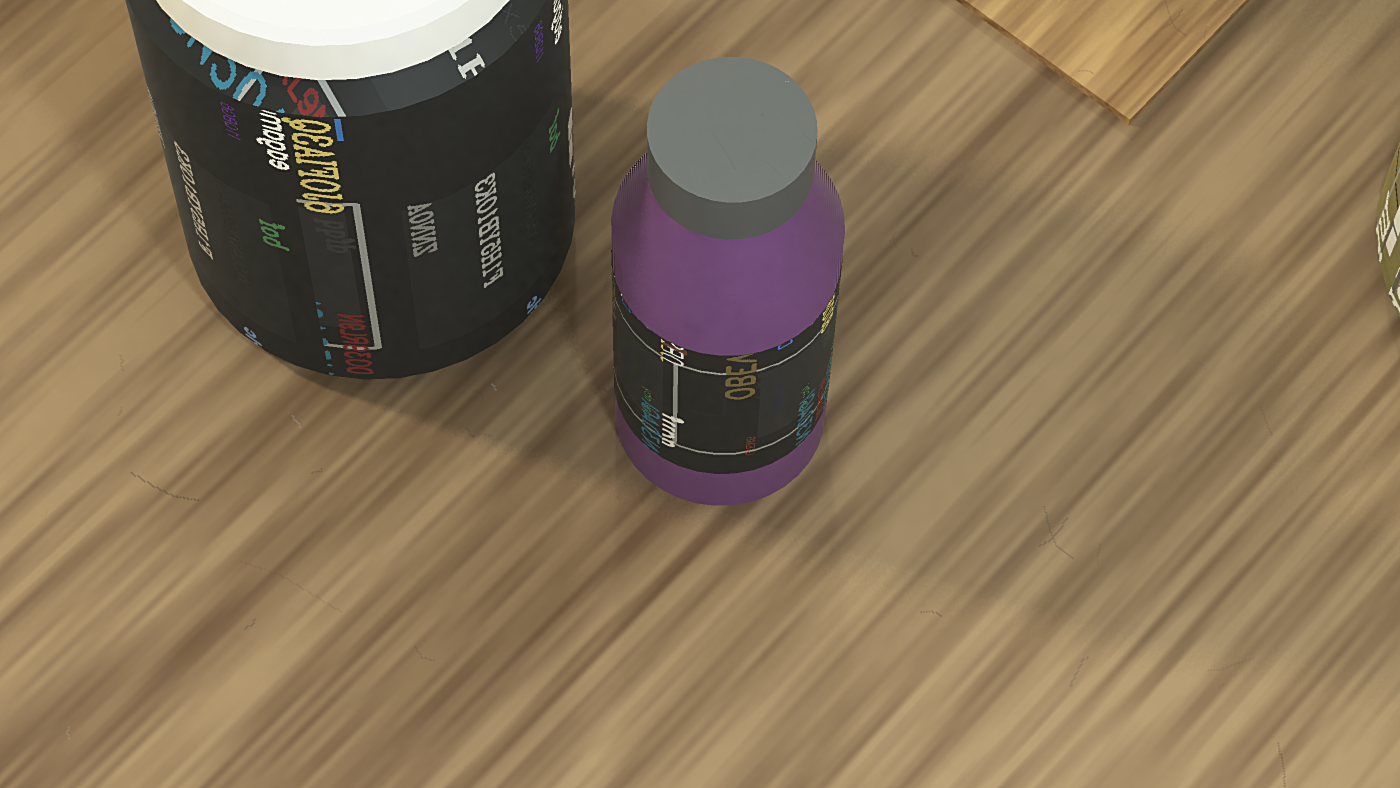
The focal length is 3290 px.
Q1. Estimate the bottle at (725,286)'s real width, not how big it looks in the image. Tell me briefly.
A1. Somewhere near 4.2 centimetres.

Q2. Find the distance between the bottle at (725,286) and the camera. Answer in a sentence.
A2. It's 59.1 centimetres away.

